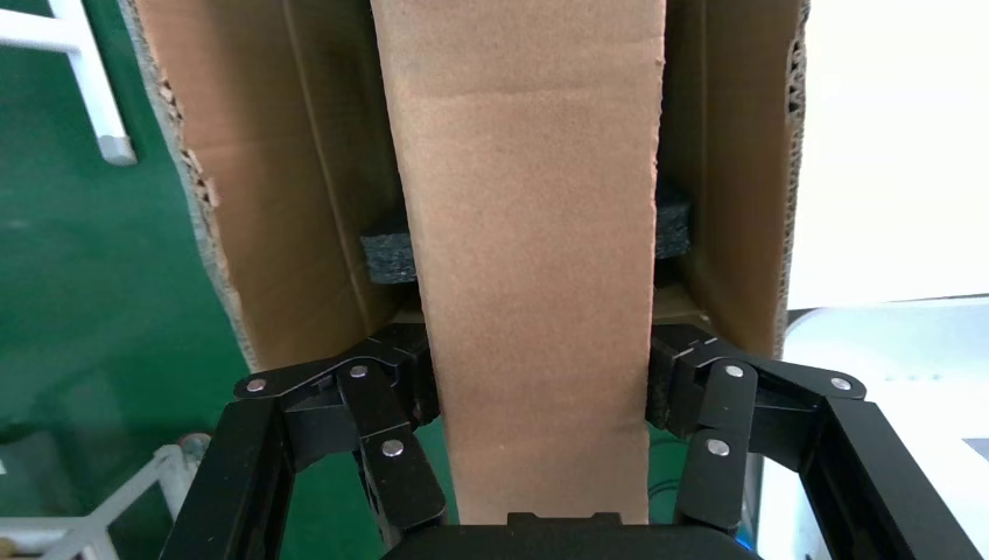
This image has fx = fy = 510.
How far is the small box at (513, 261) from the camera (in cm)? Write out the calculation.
Actual size ≈ 5.5 cm
Edge pixels: (416, 261), (652, 261)
Size in the image = 652 - 416 = 236 px
Depth = focal length · actual size / size in the image = 510 · 5.5 / 236 = 11.9 cm
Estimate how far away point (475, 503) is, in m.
0.143
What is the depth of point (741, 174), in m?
0.294
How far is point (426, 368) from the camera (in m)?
0.132
